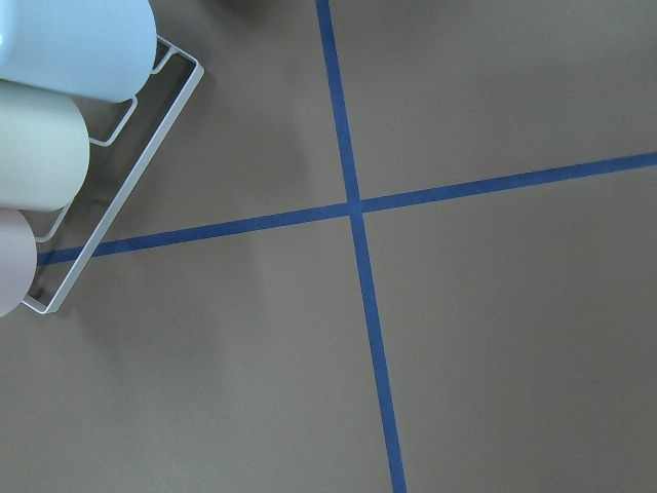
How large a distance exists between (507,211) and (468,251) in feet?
0.138

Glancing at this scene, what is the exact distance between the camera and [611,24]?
35.8 cm

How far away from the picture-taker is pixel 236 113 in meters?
0.377

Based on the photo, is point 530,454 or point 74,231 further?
point 74,231

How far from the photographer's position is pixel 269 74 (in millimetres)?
376

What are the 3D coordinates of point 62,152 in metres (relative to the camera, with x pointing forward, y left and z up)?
(0.274, 0.154, 0.056)

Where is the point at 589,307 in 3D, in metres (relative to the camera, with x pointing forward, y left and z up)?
(0.357, -0.195, -0.044)

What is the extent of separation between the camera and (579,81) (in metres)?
0.359

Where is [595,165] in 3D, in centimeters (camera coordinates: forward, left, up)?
(35.8, -20.0, 6.3)

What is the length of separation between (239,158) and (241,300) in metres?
0.112

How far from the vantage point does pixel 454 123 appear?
14.38 inches

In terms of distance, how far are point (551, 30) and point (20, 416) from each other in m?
0.518

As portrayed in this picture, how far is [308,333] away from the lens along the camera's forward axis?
0.372 m

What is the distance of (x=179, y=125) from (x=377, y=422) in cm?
28.0

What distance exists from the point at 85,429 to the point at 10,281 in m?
0.158

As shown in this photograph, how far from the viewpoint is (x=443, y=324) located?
14.36 inches

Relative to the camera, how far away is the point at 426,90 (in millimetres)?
367

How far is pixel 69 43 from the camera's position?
0.799ft

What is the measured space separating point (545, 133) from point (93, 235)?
35.8 cm
